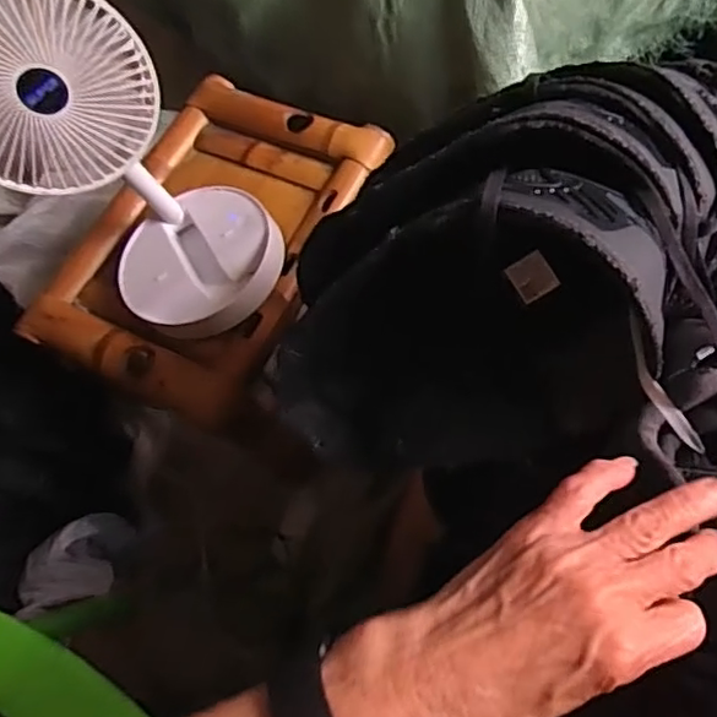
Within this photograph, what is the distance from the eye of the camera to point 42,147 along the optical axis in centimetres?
61.8

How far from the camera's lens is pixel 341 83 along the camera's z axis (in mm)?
862

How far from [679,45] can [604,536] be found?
0.767m

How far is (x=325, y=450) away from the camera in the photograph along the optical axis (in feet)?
1.591

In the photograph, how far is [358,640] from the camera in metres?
0.288

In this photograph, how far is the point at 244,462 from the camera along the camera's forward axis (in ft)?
3.039

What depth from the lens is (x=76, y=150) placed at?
0.626 meters

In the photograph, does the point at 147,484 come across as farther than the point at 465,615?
Yes

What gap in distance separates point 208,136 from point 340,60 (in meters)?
0.181

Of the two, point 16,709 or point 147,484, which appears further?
point 147,484

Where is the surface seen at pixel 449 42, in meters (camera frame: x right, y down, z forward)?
(0.101, -0.340, 0.746)

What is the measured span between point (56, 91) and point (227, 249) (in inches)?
8.27

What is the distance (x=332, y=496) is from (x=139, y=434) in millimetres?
309

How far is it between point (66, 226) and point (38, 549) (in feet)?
1.681

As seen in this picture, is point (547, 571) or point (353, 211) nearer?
point (547, 571)

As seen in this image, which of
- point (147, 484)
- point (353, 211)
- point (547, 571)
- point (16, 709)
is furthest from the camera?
point (147, 484)

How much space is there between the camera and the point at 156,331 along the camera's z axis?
2.470 ft

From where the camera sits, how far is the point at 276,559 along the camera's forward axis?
0.816 m

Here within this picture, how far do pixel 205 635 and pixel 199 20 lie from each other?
2.764 feet

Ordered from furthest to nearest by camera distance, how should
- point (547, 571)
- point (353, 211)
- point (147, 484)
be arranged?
point (147, 484), point (353, 211), point (547, 571)

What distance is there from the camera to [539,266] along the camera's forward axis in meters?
0.412

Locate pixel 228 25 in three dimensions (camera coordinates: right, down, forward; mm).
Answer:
(-170, -460, 1005)

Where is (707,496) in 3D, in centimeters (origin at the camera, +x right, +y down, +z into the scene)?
(15.6, 6.2, 29.4)
